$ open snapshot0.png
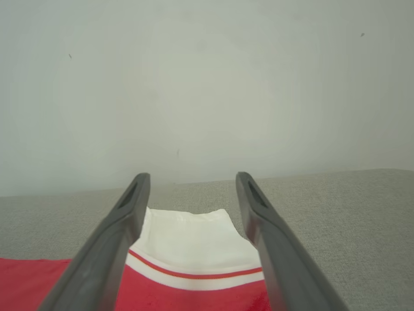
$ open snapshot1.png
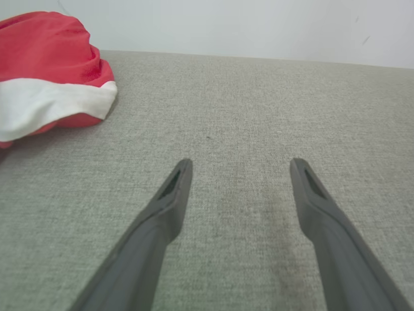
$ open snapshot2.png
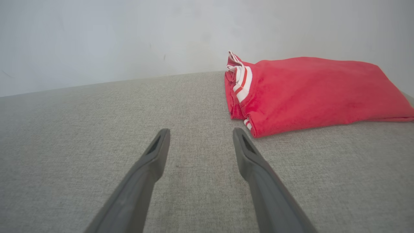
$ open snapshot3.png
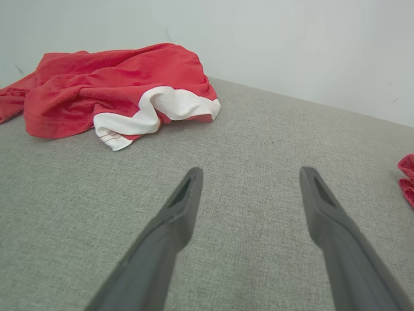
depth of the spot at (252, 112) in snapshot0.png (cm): 43.9
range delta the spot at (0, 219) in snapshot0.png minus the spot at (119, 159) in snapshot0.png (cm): -18.0
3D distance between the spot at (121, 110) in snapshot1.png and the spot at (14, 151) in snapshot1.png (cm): 6.6
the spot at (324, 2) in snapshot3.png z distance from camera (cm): 44.7
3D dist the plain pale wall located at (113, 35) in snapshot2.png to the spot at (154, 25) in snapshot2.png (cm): 11.7
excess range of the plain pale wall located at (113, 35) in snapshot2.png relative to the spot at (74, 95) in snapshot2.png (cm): 13.8
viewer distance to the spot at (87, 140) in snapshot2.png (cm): 16.9
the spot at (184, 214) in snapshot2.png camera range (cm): 10.4
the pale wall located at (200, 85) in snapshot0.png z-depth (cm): 42.5
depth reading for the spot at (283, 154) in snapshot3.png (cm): 24.2
